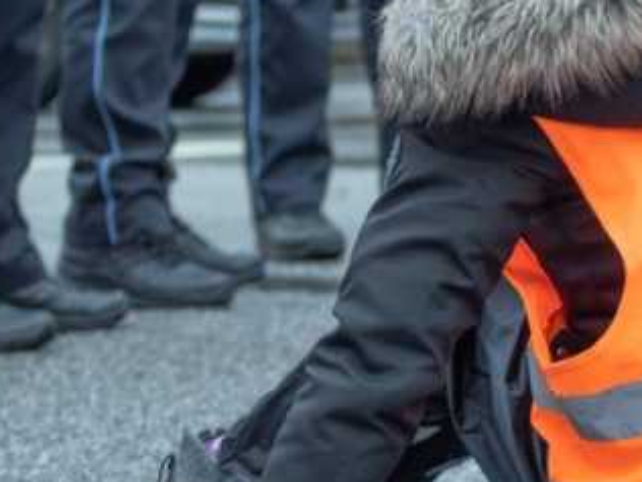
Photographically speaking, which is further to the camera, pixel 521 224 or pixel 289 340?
pixel 289 340

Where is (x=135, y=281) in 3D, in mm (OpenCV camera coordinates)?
(-343, 75, 10331)

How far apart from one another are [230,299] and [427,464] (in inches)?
172

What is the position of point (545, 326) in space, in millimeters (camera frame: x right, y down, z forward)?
(216, 82, 5389)

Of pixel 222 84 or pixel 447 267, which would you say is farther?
pixel 222 84

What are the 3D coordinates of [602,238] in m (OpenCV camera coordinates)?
(0.26, 0.00, 5.24)

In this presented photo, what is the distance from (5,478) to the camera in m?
7.46

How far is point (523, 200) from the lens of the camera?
5.16 metres

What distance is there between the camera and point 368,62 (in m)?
11.1

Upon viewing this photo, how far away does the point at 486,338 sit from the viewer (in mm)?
5572

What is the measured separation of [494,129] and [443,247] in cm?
12

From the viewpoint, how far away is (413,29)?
526 centimetres

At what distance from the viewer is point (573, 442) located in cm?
536

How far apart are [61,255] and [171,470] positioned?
4.30m

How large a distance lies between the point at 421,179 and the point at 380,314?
13 cm

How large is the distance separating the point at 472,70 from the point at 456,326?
26 centimetres

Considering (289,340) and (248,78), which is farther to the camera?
(248,78)

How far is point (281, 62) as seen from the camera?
1139 centimetres

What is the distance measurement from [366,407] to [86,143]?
515 centimetres

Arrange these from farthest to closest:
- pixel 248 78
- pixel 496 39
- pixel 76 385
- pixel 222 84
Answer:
pixel 222 84
pixel 248 78
pixel 76 385
pixel 496 39

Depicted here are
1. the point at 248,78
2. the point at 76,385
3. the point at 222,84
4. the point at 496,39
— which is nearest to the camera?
the point at 496,39

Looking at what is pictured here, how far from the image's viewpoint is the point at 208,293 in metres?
10.3

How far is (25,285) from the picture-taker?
9.84 meters
